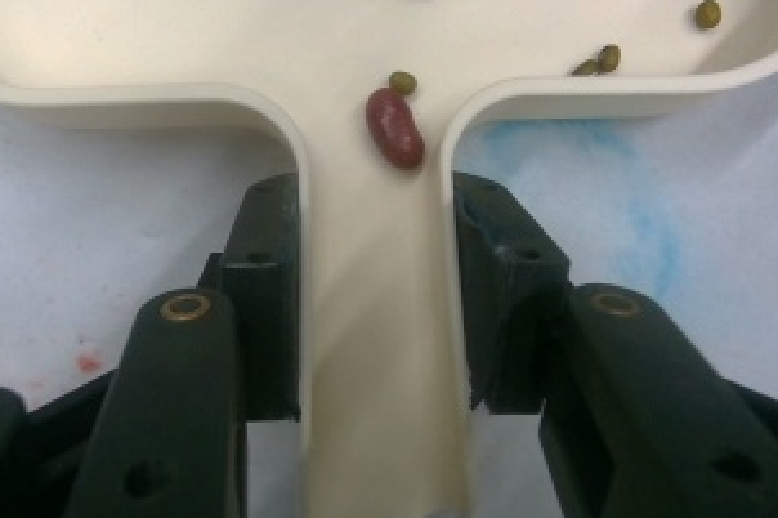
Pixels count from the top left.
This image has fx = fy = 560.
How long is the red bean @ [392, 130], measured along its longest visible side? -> 0.6in
